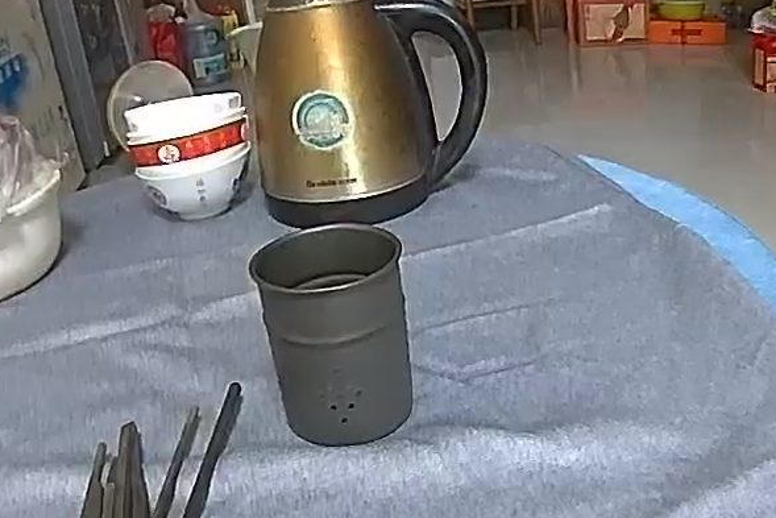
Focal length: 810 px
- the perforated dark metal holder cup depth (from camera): 41 cm
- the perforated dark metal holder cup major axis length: 13 cm
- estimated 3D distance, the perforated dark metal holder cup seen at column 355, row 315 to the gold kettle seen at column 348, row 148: 31 cm
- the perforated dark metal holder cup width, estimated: 7 cm
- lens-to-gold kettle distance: 67 cm
